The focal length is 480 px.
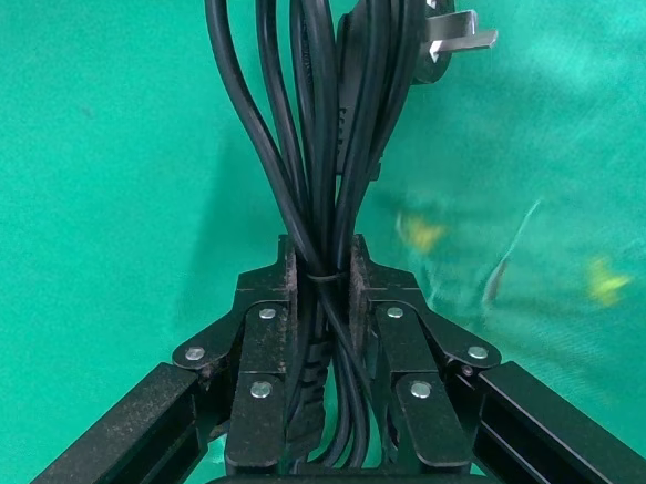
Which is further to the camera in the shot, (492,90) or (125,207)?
(125,207)

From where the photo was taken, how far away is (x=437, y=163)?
7.30 inches

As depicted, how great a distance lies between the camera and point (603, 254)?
17.6cm

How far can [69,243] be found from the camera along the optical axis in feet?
0.746

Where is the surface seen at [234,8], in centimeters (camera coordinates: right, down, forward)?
(-3.6, -9.5, 19.5)

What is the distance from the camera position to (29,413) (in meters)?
0.246

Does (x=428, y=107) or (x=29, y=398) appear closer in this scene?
(x=428, y=107)

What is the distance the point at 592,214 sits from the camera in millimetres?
175

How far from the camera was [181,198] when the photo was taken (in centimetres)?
21.1

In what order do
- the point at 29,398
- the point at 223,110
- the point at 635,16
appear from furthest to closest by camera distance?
1. the point at 29,398
2. the point at 223,110
3. the point at 635,16

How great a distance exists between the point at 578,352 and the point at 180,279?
164mm

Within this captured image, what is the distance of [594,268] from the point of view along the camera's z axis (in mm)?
177

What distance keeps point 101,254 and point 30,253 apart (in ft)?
0.141

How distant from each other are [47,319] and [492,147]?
22.2cm

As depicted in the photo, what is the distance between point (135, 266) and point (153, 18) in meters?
0.110

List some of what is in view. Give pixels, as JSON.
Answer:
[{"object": "data cable", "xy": [321, 145]}]

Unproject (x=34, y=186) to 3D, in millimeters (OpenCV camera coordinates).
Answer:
(-142, -27, 229)

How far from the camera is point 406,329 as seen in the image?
0.117 m
